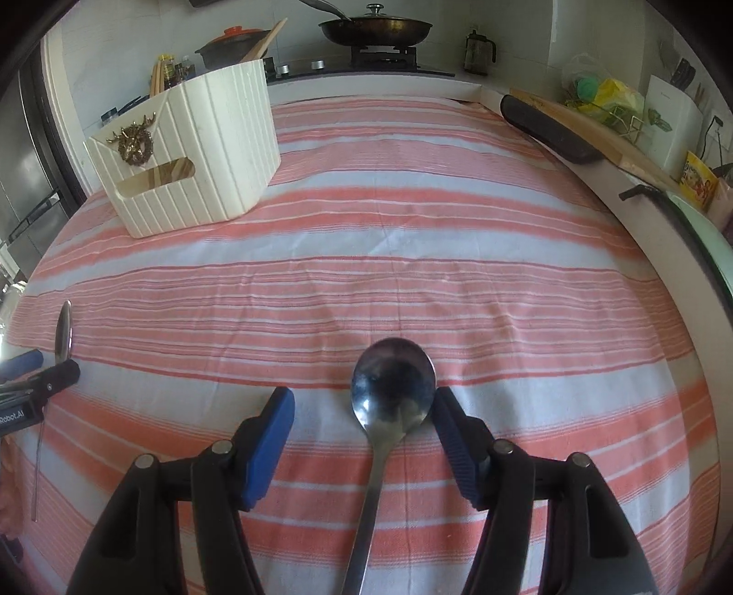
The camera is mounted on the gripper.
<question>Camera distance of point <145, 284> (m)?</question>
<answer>0.167 m</answer>
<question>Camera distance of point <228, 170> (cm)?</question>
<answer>17.2 cm</answer>
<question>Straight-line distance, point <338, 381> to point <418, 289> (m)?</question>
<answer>0.067 m</answer>
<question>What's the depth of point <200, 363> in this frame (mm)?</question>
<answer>132 mm</answer>
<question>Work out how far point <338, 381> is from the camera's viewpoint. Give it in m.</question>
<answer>0.126 m</answer>
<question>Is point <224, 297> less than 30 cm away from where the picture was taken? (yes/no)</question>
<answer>yes</answer>
